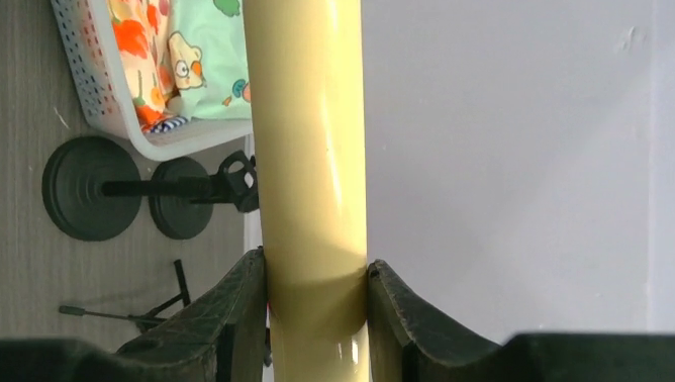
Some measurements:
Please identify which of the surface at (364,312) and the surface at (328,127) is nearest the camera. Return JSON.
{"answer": "surface at (328,127)"}
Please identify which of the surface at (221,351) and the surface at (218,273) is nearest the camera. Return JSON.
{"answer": "surface at (221,351)"}
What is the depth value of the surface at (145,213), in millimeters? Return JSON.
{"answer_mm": 532}
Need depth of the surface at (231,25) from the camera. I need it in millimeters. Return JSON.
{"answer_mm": 600}
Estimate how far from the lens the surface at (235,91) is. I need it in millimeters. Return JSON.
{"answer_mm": 605}
